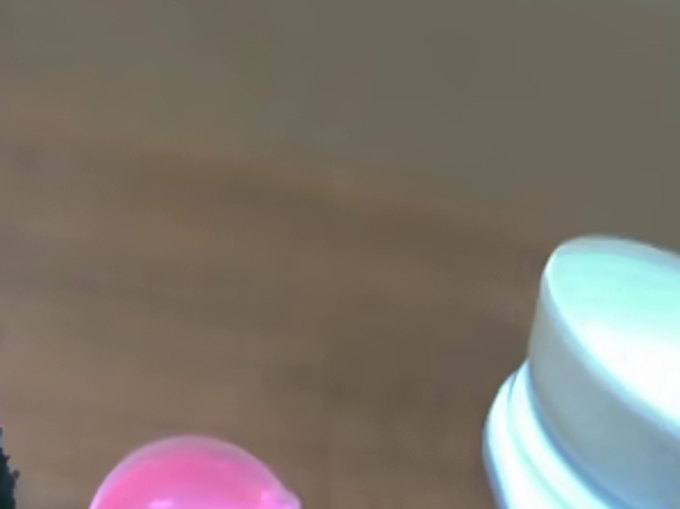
From the lens, the surface at x=346, y=212 is about 56.5cm away.
Looking at the surface at x=283, y=219 and the surface at x=446, y=455, the one further back is the surface at x=283, y=219.
The segment joining the surface at x=394, y=464 and the surface at x=94, y=412 has a length of 14.0cm.
In this image, the depth of the surface at x=371, y=480 is roughly 34.4cm.
In terms of distance to the camera, between the surface at x=287, y=321 and the surface at x=394, y=464 the larger belongs to the surface at x=287, y=321.
Along the camera's viewing axis, the surface at x=94, y=412 is 33.1cm out.
A straight line from the surface at x=346, y=212 to the surface at x=371, y=480 would be 26.0cm long.
